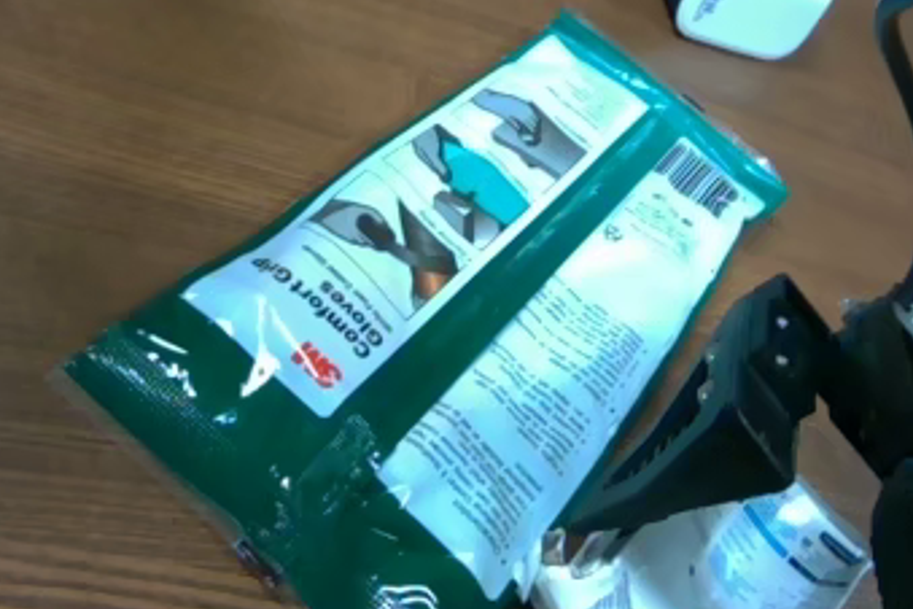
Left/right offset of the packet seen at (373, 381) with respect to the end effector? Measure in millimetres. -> left: 18
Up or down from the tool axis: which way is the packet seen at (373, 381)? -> down
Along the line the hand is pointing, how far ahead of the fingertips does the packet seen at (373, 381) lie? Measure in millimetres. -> 146
